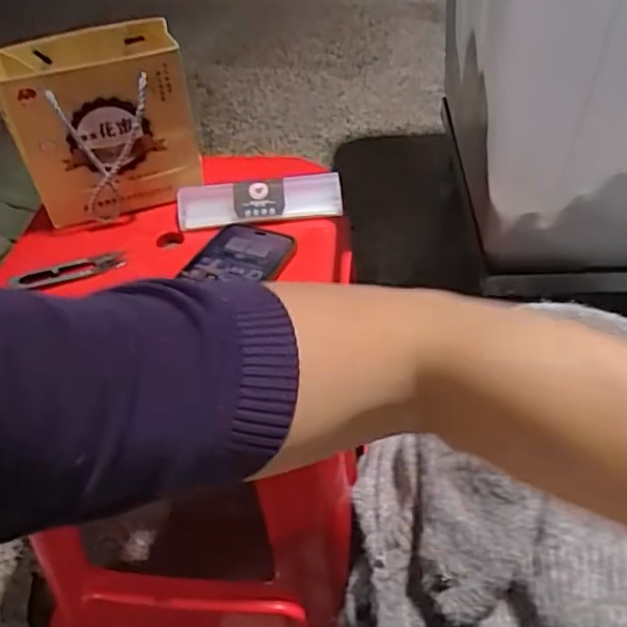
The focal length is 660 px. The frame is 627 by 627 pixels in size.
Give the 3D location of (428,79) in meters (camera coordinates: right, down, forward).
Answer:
(0.302, -0.617, 1.742)

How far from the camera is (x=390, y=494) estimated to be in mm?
628

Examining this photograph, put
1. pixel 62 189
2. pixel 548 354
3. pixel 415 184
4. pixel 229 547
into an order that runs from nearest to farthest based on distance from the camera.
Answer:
pixel 548 354 < pixel 62 189 < pixel 229 547 < pixel 415 184

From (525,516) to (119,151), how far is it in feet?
1.486

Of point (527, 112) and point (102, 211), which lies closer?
point (102, 211)

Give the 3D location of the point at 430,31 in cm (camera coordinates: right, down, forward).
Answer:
(35.1, -84.8, 198.9)

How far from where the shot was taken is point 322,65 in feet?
6.002

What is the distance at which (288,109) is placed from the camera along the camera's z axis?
1739mm

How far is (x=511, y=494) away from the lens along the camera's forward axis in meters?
0.508

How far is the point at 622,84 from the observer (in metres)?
0.852

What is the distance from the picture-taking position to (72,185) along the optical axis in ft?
1.915

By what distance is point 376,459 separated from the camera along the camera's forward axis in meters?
0.658

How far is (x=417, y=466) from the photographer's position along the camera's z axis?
58.6 cm

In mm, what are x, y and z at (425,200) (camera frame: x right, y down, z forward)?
(267, -270, 1585)

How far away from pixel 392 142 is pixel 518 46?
701mm

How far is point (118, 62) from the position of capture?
54.0cm

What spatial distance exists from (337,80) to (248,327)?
5.482 feet

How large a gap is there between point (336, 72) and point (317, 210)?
1325 millimetres

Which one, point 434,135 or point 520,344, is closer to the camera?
point 520,344

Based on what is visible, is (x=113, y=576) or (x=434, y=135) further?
(x=434, y=135)

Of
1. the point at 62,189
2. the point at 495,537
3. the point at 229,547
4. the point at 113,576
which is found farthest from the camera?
the point at 229,547

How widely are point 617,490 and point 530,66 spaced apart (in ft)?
2.508

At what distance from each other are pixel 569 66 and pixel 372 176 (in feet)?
2.587
